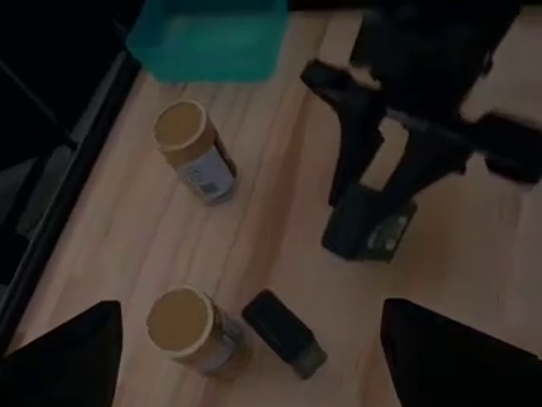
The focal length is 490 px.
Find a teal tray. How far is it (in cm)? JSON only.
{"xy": [205, 35], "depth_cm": 66.4}
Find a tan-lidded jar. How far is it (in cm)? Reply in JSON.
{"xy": [196, 334], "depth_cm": 36.8}
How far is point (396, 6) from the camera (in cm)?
30.3
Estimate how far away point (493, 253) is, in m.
0.423
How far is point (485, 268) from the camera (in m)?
0.420
